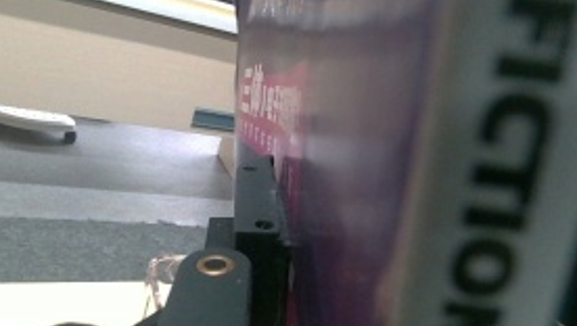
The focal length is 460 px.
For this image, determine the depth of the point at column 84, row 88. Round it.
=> The depth is 124 cm.
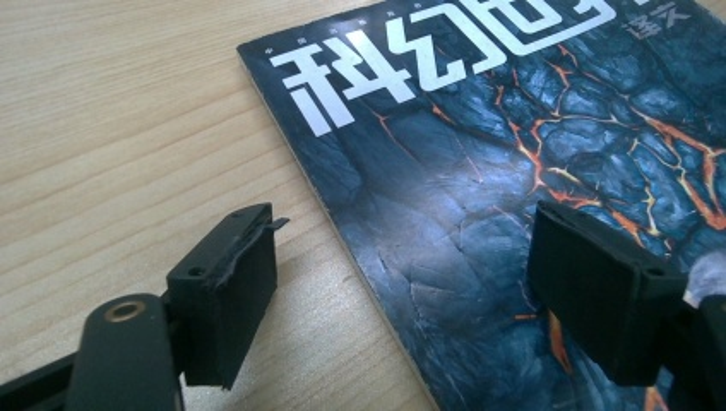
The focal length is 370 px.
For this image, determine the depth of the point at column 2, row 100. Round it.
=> The depth is 13 cm.
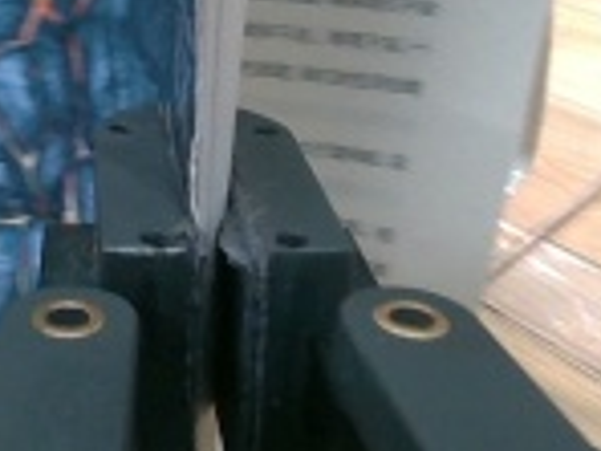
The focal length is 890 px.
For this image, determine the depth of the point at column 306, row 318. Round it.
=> The depth is 9 cm.
